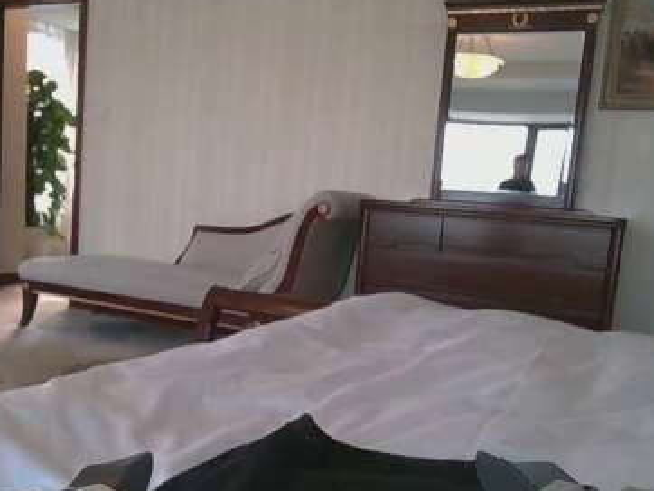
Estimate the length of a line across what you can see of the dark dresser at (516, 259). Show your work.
True size ~ 109.1 cm
Opposite edges: (359, 238), (617, 274)
Size in the image = sqrt((617 - 359)**2 + (274 - 238)**2) = 260 px
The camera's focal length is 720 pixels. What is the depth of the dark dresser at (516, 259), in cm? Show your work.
Distance = focal length * true size / size in the image = 720 * 109.1 / 260 = 302.1 cm
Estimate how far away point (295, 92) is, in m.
3.810
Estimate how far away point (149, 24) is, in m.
4.139
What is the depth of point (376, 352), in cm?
120.1
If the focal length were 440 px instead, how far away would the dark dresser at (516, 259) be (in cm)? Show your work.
Distance = focal length * true size / size in the image = 440 * 109.1 / 260 = 184.6 cm
